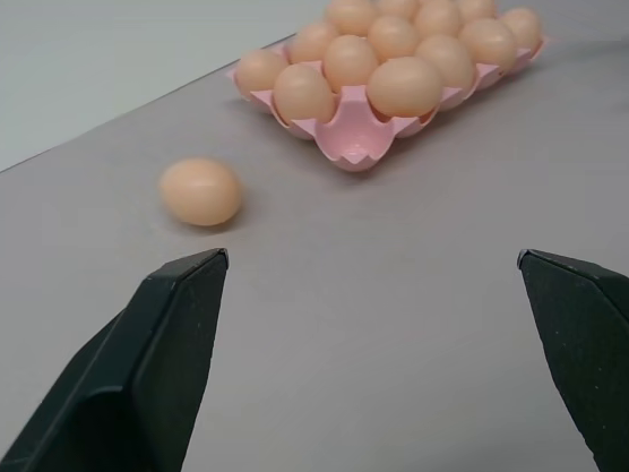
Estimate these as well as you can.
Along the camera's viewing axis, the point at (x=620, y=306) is 6.9 centimeters out.
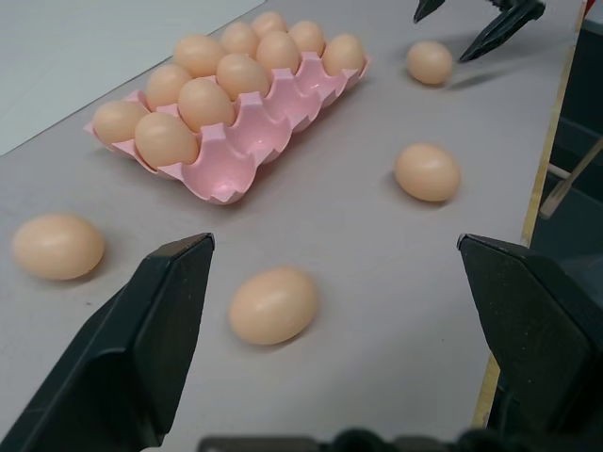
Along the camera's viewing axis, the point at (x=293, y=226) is 25.1 centimeters out.
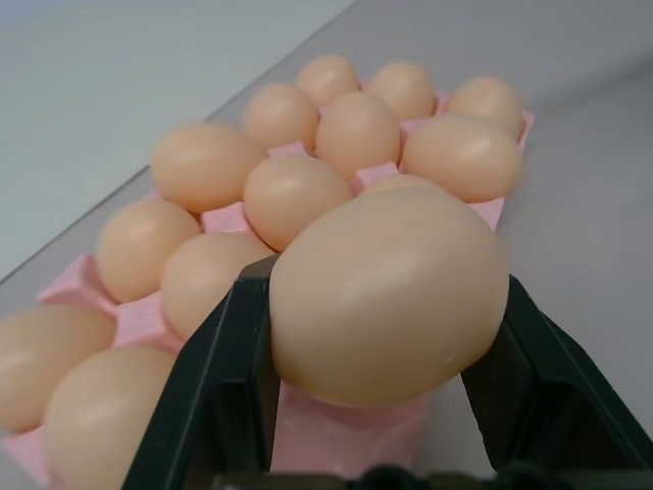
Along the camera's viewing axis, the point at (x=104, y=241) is 13.8 centimeters out.
